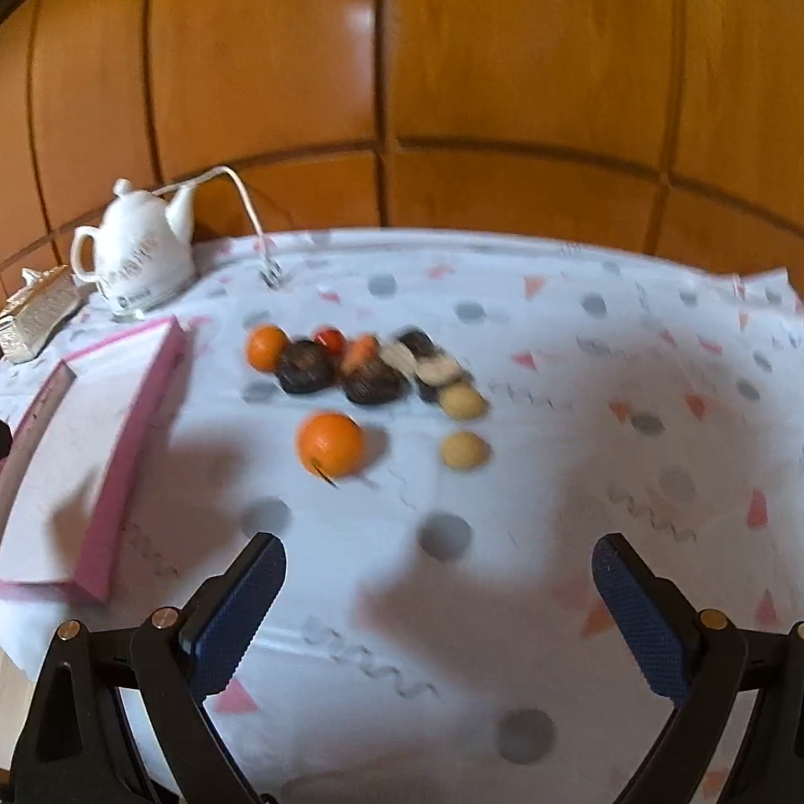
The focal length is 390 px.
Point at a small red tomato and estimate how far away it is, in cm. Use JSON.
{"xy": [327, 337], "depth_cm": 30.7}
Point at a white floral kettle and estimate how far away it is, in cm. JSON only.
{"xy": [144, 265], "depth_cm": 36.9}
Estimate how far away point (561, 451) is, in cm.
25.4
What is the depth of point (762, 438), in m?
0.26
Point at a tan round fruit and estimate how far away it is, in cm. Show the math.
Pixel: (462, 452)
Endpoints: (440, 450), (490, 450)
Apparent size = 490 − 440 = 50 px
Real size ≈ 3.1 cm
Depth = focal length × real size ÷ apparent size = 390 × 3.1 ÷ 50 = 24.2 cm
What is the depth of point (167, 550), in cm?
18.2
